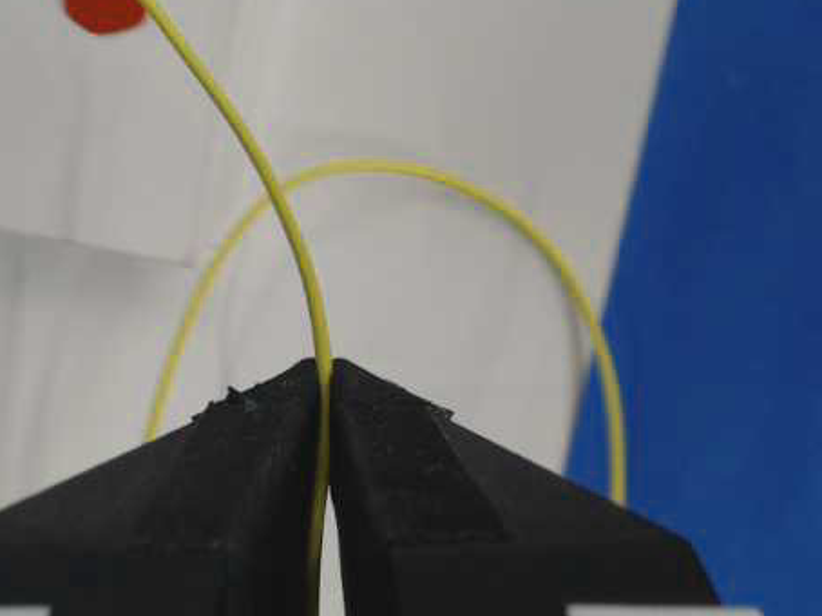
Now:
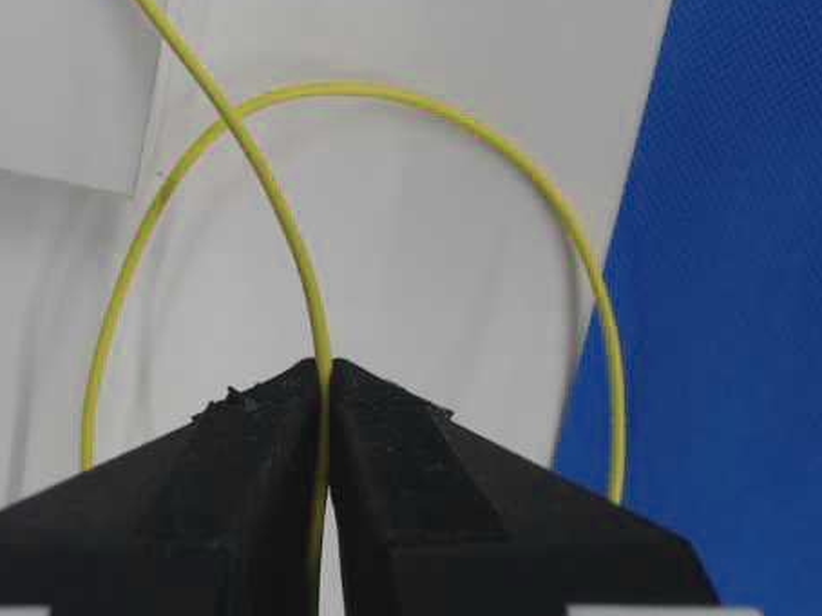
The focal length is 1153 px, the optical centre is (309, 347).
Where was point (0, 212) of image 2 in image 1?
[78, 279]
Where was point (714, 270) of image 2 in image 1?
[699, 319]
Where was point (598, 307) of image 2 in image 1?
[597, 352]
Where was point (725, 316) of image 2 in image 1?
[711, 359]
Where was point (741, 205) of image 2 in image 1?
[721, 262]
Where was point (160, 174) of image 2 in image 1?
[215, 246]
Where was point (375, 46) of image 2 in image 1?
[399, 131]
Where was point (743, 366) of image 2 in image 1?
[729, 403]
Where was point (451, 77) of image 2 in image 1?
[465, 156]
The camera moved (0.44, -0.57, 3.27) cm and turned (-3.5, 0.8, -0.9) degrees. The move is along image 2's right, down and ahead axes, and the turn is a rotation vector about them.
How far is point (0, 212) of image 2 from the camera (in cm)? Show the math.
Same point in image 1: (78, 279)
Lens distortion: small
Corrected for the turn = (78, 279) rotated by (3.5, -0.8, 0.9) degrees = (62, 204)
Shift in x = 62 - 0 = 62 px
Pixels from centre = 62 - 309 = -247 px
Depth = (focal length * move right - pixels from centre * move ahead) / shift = (1153 * 0.44 - (-247) * 3.27) / 62 = (507.32 - (-807.69)) / 62 = 1315.01 / 62 = 21.2 cm
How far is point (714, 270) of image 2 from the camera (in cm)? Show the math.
Same point in image 1: (699, 319)
Lens distortion: small
Corrected for the turn = (699, 319) rotated by (3.5, -0.8, 0.9) degrees = (683, 255)
Shift in x = 683 - 714 = -31 px
Pixels from centre = 683 - 309 = 374 px
Depth = (focal length * move right - pixels from centre * move ahead) / shift = (1153 * 0.44 - 374 * 3.27) / (-31) = (507.32 - 1222.98) / (-31) = -715.66 / (-31) = 23.1 cm
